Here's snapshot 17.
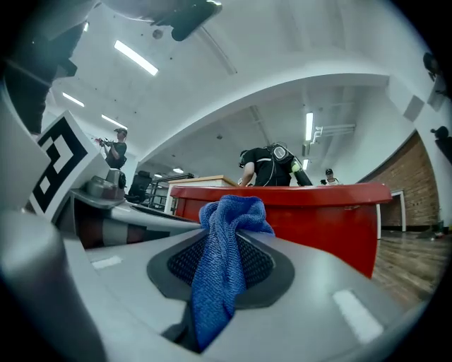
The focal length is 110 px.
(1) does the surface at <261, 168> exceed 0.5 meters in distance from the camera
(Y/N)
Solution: Y
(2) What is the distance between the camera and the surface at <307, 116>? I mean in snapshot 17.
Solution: 2.050 meters
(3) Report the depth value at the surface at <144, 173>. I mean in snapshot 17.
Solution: 2.437 meters
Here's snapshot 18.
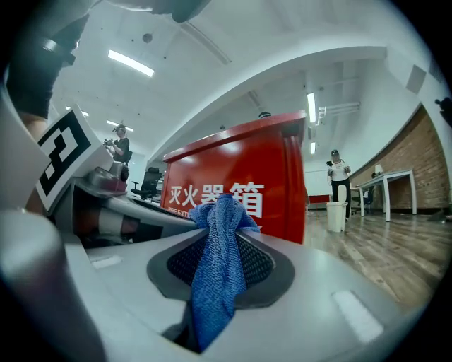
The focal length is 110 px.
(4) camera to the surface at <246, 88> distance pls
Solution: 1.383 meters
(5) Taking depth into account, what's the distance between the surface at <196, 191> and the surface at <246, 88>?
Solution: 1.917 meters
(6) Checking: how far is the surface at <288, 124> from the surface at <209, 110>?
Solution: 2.230 meters
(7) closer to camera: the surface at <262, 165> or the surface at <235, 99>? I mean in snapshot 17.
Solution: the surface at <262, 165>
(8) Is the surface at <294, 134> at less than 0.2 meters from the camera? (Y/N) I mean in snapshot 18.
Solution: Y
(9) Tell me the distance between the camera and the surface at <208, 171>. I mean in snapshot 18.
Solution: 0.193 meters
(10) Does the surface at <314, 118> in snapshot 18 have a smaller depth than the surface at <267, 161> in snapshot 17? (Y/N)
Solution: N
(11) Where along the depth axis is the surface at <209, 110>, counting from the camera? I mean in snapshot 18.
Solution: 1.903 meters
